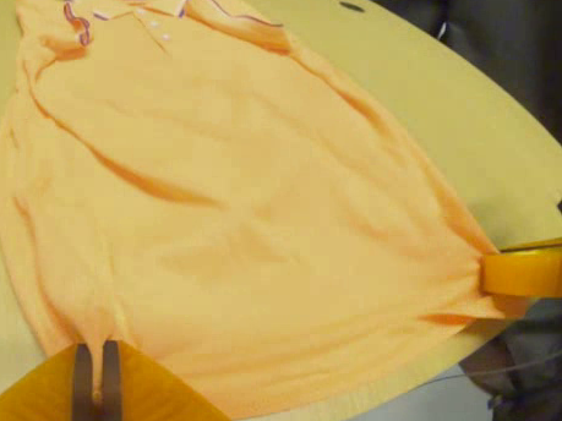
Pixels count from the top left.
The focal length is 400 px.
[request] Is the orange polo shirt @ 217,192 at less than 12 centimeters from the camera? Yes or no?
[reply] No
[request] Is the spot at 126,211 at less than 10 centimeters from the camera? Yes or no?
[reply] No
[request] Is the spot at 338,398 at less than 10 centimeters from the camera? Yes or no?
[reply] No
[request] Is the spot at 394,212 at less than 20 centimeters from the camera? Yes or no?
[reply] No
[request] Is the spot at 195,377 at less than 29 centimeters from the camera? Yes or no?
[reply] Yes
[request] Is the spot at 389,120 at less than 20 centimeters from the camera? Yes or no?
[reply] No
